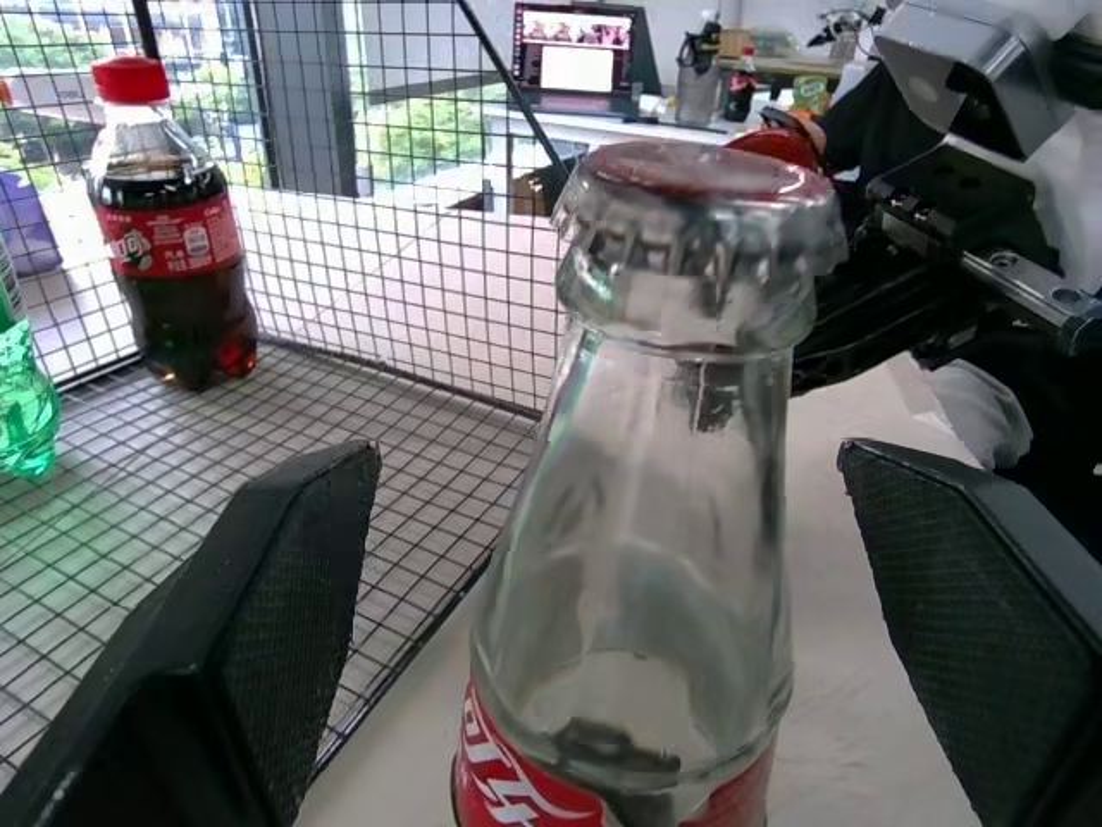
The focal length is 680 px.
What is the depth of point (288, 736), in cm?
6.8
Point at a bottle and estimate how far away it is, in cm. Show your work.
Position in the image: (159, 193)
Edge pixels: (117, 57), (216, 376)
Size in the image = √((216 − 117)² + (376 − 57)²) = 334 px
Physical size ≈ 15.7 cm
Distance = focal length × physical size ÷ size in the image = 680 × 15.7 ÷ 334 = 32.0 cm
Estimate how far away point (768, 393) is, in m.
0.09
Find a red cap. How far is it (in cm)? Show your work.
Position in the image: (128, 78)
Edge pixels: (126, 55), (133, 103)
Size in the image = √((133 − 126)² + (103 − 55)²) = 49 px
Physical size ≈ 2.1 cm
Distance = focal length × physical size ÷ size in the image = 680 × 2.1 ÷ 49 = 29.1 cm
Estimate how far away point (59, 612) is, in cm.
24.0
